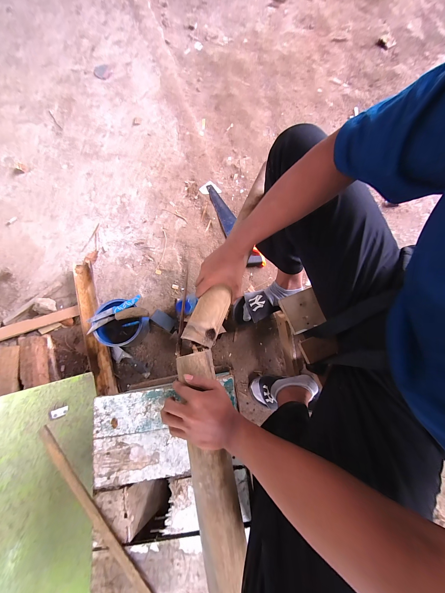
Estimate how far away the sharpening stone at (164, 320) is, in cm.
77.0
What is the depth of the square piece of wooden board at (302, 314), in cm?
54.0
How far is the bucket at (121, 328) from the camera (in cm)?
71.1
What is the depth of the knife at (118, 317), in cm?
64.6
